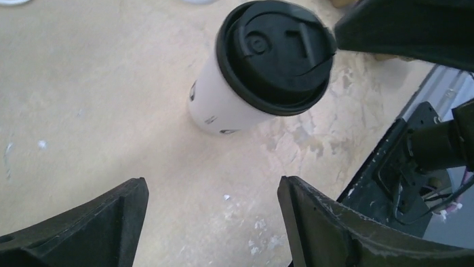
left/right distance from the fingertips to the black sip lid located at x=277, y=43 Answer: 3.9 centimetres to the right
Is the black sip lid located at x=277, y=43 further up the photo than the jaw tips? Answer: Yes
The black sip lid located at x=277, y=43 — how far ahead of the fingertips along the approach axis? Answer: Roughly 9.4 centimetres
